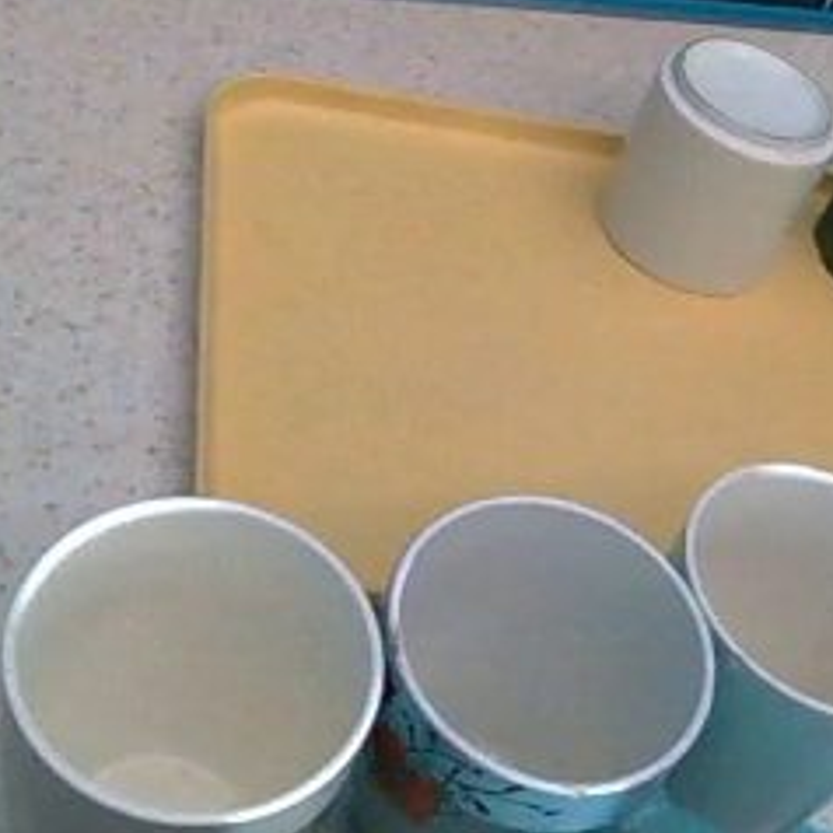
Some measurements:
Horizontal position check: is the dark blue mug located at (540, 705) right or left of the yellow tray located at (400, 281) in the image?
right
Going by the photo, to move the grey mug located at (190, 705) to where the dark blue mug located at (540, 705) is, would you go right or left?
right
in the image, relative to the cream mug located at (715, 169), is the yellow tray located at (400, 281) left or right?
left
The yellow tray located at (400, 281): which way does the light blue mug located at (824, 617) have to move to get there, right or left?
left
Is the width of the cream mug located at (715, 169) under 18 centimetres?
yep
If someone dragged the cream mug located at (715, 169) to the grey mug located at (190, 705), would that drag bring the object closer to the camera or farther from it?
closer
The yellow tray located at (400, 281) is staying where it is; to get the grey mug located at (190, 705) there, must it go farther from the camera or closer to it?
farther
